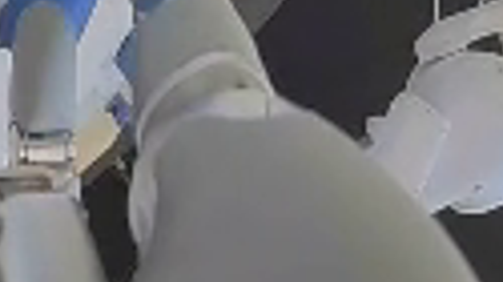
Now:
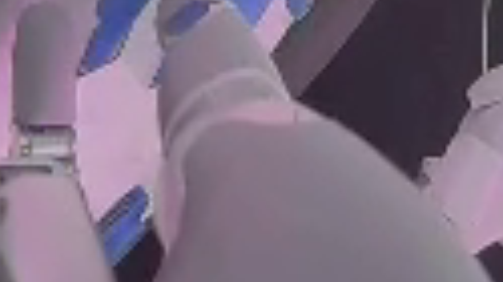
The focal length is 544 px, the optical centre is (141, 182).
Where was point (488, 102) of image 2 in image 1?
[437, 56]
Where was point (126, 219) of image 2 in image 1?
hidden
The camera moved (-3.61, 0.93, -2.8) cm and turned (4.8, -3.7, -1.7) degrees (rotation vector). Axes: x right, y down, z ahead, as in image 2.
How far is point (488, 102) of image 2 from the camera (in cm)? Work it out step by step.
Same point in image 1: (437, 56)
Lens distortion: too large to triangulate
Depth by eye ~ 36.3 cm
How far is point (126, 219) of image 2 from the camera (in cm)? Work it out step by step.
Same point in image 1: hidden, so can't triangulate
Depth by eye ~ 36.2 cm
